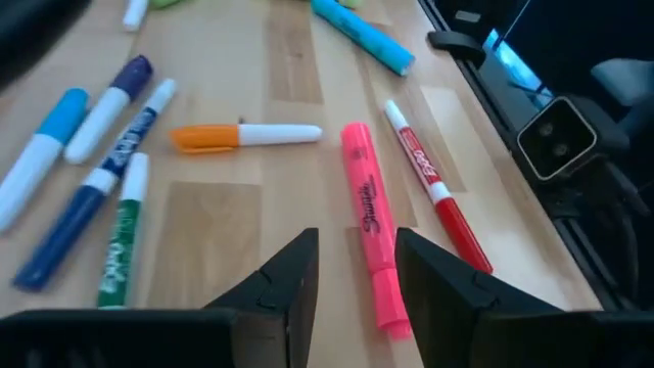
Question: the orange-capped marker @ (245,135) further than 100 millimetres from cam
Reply YES or NO.
Answer: YES

Question: The red marker @ (434,194) or the pink highlighter @ (370,221), farther from camera?
Answer: The red marker

Question: Distance from camera to the surface at (126,47) minus distance to the surface at (80,91): what is it?
Answer: 46 millimetres

